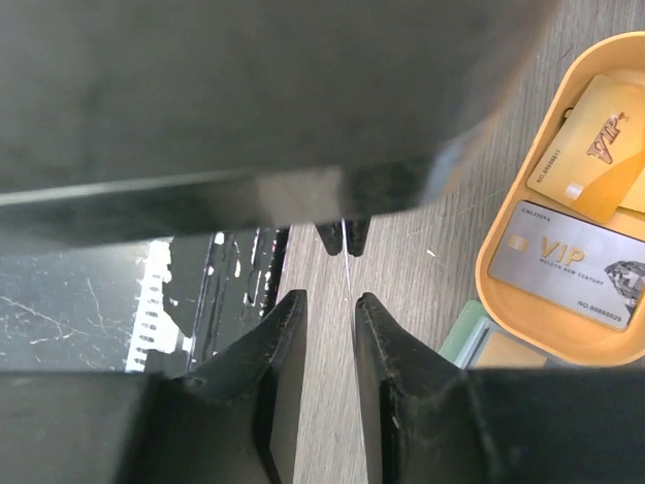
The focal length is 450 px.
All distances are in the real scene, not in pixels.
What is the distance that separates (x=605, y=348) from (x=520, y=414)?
276mm

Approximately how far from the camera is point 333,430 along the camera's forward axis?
0.324m

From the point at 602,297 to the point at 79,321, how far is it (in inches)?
17.26

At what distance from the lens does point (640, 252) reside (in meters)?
0.260

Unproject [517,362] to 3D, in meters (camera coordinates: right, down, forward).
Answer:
(0.119, 0.074, 0.266)

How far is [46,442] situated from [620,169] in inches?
12.50

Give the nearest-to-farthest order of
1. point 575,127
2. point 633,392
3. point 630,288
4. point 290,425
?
point 633,392, point 290,425, point 630,288, point 575,127

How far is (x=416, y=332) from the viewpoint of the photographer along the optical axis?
1.024 feet

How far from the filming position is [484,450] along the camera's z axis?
0.100 ft

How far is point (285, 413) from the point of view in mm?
86

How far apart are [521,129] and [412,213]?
94 millimetres

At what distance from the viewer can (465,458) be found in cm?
3.4

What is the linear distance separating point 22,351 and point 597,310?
20.22 inches

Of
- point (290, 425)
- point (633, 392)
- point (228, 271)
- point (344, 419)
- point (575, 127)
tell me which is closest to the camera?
point (633, 392)

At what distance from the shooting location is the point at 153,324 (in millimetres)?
398

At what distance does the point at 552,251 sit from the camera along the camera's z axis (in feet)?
0.918

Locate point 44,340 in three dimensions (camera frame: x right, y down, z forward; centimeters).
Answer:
(-27.4, 9.7, 44.6)

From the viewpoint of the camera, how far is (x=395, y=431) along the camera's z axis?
50 mm

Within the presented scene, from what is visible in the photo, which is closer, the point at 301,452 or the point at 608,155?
the point at 608,155

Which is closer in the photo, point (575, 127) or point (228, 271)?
point (575, 127)

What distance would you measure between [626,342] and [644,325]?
13 millimetres

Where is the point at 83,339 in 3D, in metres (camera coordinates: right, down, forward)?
(-0.227, 0.092, 0.427)
